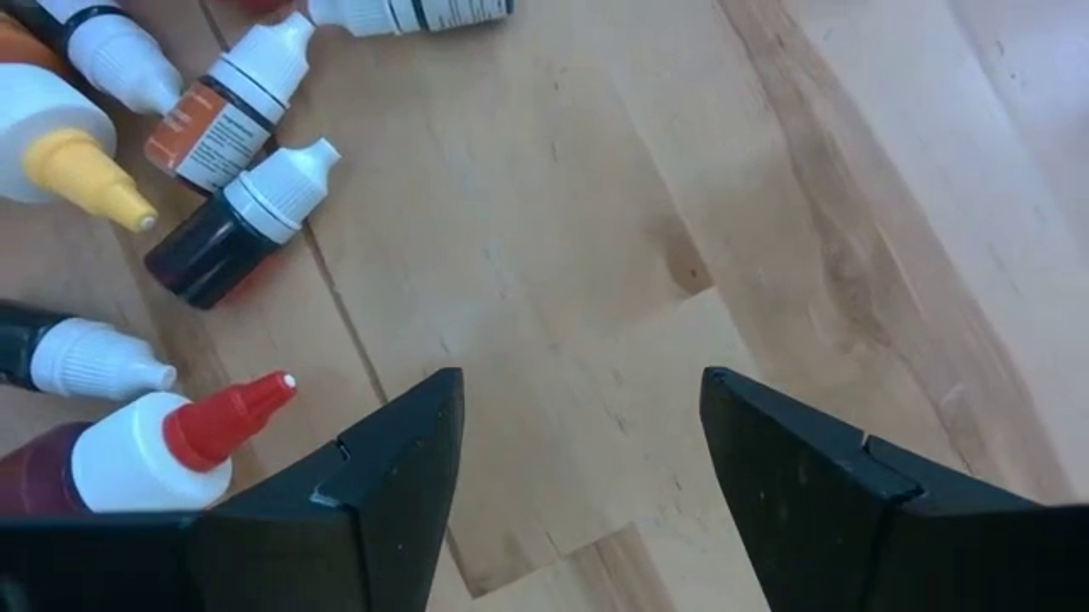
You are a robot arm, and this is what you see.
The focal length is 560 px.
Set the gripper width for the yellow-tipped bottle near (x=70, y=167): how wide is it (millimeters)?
about 13 millimetres

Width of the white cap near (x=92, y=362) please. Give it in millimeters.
about 16 millimetres

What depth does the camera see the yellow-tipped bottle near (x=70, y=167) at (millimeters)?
about 119 millimetres

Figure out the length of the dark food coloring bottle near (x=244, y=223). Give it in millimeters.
about 48 millimetres

